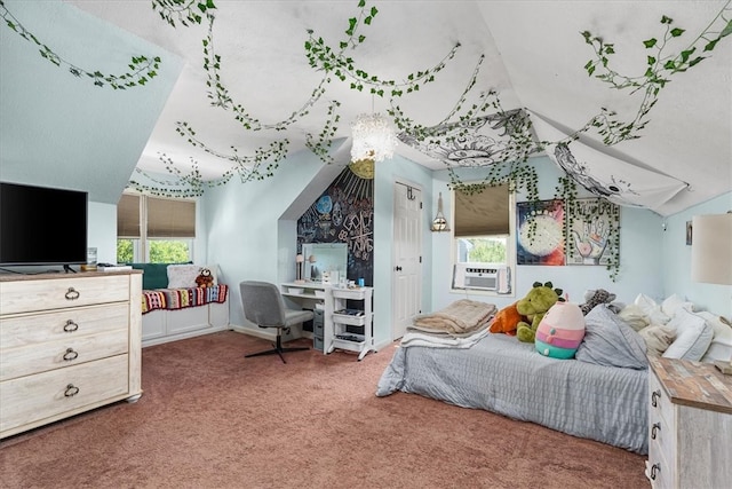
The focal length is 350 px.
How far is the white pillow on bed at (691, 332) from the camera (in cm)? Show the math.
Endpoints: (686, 309), (687, 360)
True span: about 27.9 cm
Apparent span = sqrt((687 - 686)^2 + (360 - 309)^2) = 51 px
Depth = focal length * true span / apparent span = 350 * 27.9 / 51 = 191.5 cm
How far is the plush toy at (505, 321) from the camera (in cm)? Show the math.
Endpoints: (492, 320), (522, 319)
True span: about 26.0 cm
Apparent span = sqrt((522 - 492)^2 + (320 - 319)^2) = 30 px
Depth = focal length * true span / apparent span = 350 * 26.0 / 30 = 303.3 cm
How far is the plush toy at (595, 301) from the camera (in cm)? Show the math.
Endpoints: (581, 311), (616, 295)
True span: about 32.6 cm
Apparent span = sqrt((616 - 581)^2 + (311 - 295)^2) = 38 px
Depth = focal length * true span / apparent span = 350 * 32.6 / 38 = 300.3 cm
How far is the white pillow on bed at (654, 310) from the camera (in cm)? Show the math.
Endpoints: (638, 294), (664, 324)
True span: about 30.1 cm
Apparent span = sqrt((664 - 638)^2 + (324 - 294)^2) = 40 px
Depth = focal length * true span / apparent span = 350 * 30.1 / 40 = 263.4 cm
